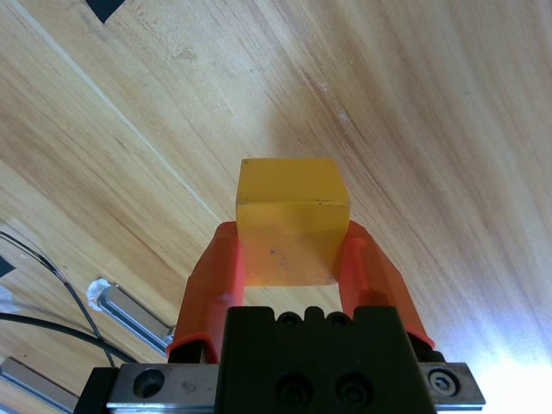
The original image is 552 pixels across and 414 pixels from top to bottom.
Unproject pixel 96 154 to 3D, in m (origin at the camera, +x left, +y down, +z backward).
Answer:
(0.109, -0.036, -0.205)

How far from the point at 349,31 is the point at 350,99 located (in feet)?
0.102

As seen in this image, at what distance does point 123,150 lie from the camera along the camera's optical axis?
201 mm

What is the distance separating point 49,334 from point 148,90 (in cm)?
26.9

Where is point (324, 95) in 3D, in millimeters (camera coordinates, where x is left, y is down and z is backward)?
(-25, -60, -172)

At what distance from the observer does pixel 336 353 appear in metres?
0.072

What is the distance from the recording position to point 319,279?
0.460 ft

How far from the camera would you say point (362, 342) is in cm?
7.4

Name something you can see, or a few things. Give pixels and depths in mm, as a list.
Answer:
- yellow cube (292, 206): 120 mm

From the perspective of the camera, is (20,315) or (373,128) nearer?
(373,128)

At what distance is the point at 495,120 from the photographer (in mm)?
169

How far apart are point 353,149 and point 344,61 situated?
0.151 ft

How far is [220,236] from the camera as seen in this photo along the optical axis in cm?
12.8

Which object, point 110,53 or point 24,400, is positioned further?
point 24,400

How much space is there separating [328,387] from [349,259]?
6.1 cm

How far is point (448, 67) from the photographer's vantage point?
0.159 meters

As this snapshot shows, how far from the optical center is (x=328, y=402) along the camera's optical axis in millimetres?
63

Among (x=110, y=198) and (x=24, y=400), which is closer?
(x=110, y=198)
